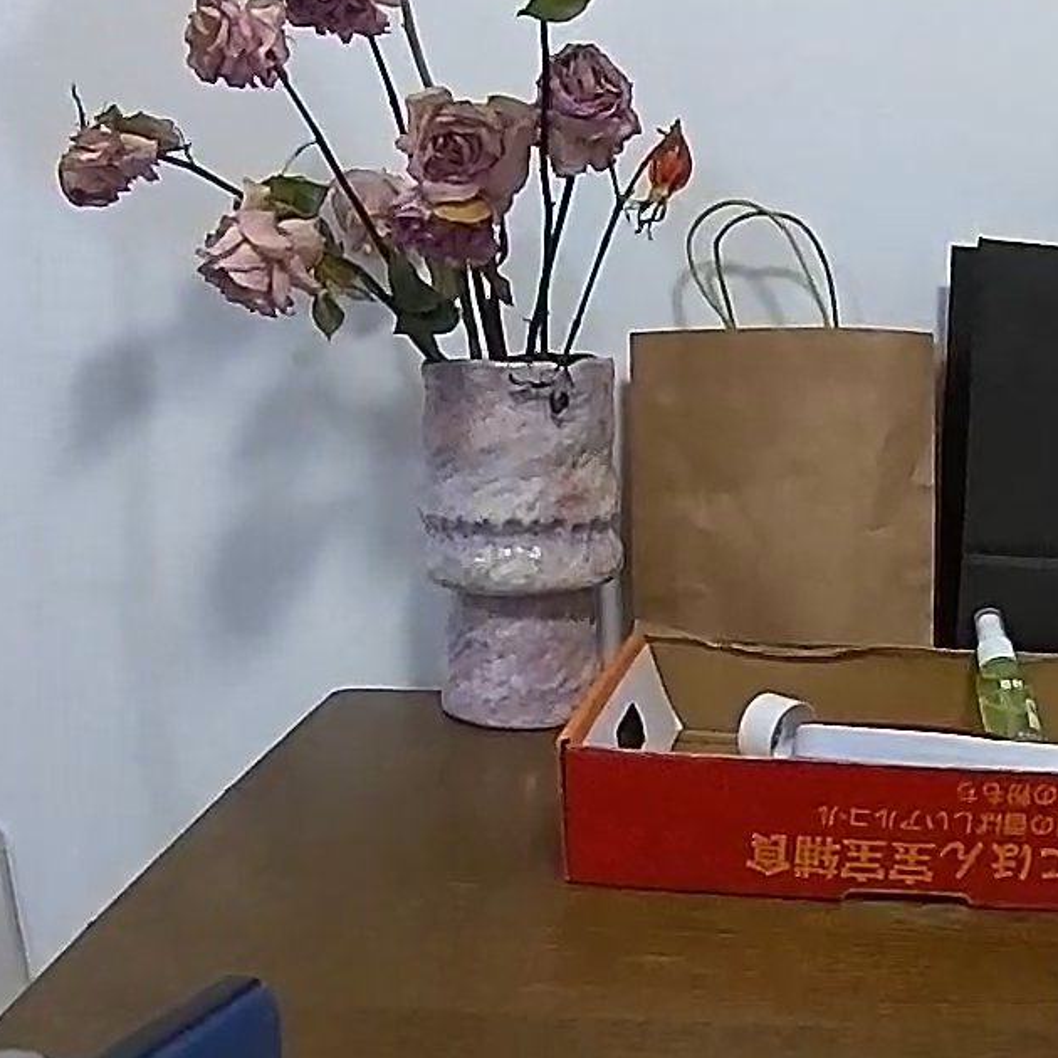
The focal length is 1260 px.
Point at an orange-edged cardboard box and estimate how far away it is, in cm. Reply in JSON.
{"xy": [665, 801], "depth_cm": 57.3}
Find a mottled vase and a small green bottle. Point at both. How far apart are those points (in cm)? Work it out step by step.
Mottled vase: at (524, 497), depth ≈ 76.9 cm
Small green bottle: at (1010, 711), depth ≈ 70.9 cm
Gap in the image plane ≈ 31.5 cm
Depth gap = 76.9 - 70.9 = 6.0 cm
Distance = √(gap in the image plane² + depth gap²) = √(31.5² + 6.0²) = 32.1 cm
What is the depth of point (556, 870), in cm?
61.3
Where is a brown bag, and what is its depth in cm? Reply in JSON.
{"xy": [786, 514], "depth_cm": 82.1}
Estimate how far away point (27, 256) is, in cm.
86.9
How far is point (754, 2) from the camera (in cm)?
79.4
